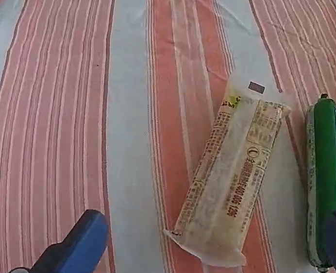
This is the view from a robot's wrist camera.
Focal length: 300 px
Give the 3D distance separating the spot at (x=292, y=255) and the spot at (x=53, y=230). (Unit: cm)
roughly 12.7 centimetres
Distance, the spot at (x=273, y=44) to the spot at (x=198, y=192) in cm?
roughly 12.1 centimetres
Is the separation between the spot at (x=292, y=255) and the camera under 26 centimetres?
yes
What's the camera's distance to the spot at (x=155, y=229) in cm?
roughly 14.7 centimetres
In this picture, how far from the camera is the spot at (x=273, y=44) in cm?
roughly 19.4 centimetres
i need the depth for the spot at (x=198, y=192)
(Unit: cm)
roughly 14.4 centimetres
Camera distance of the spot at (x=326, y=109) in cm?
roughly 14.9 centimetres
